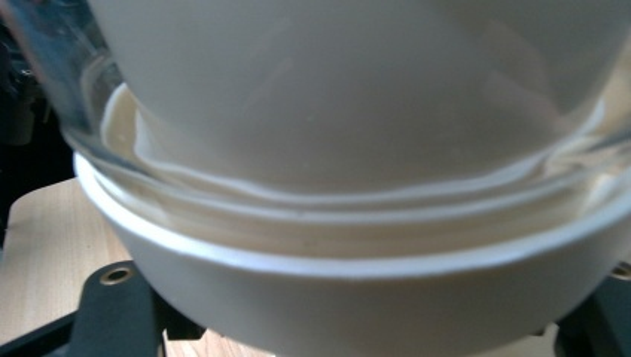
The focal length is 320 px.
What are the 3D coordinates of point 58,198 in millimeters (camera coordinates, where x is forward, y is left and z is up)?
(363, 290, -23)

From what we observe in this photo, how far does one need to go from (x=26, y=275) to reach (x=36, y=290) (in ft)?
0.090

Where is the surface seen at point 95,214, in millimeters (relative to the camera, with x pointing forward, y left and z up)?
(335, 228, -38)

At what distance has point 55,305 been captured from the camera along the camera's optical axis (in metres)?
0.247

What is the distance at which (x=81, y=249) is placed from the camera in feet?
0.967

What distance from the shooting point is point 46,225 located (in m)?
0.326

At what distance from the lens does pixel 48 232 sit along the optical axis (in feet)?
1.041

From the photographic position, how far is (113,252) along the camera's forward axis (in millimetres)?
290

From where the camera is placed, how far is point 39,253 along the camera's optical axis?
0.965ft

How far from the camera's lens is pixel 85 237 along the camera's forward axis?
0.308 m

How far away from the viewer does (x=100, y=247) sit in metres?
0.296

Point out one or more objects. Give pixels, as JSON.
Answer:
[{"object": "lowest cup", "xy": [357, 298]}]

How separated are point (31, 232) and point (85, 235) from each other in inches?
2.41

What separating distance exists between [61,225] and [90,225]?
0.031m
